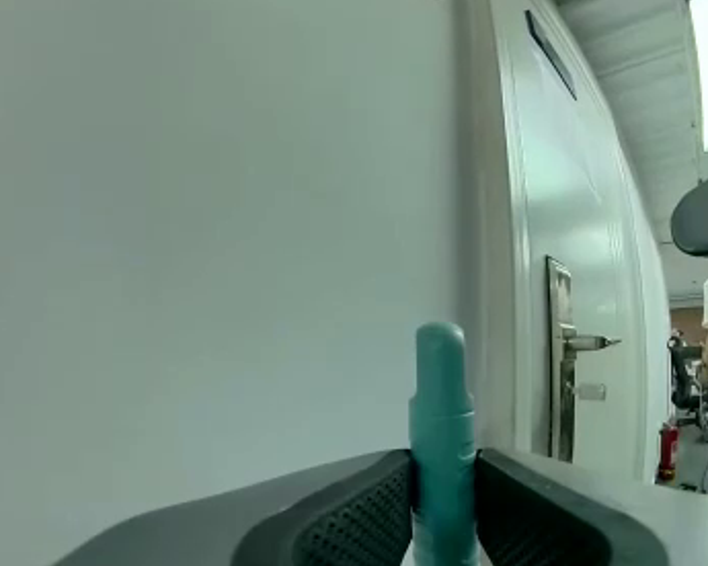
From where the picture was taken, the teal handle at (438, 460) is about 9.0 cm away.
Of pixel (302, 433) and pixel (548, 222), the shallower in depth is pixel (302, 433).
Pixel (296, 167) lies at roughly 18.8 cm from the camera.
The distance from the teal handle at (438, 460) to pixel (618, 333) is 86.9 cm.
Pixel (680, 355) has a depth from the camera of 225.8 cm.
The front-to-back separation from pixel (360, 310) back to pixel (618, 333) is 42.8 cm.
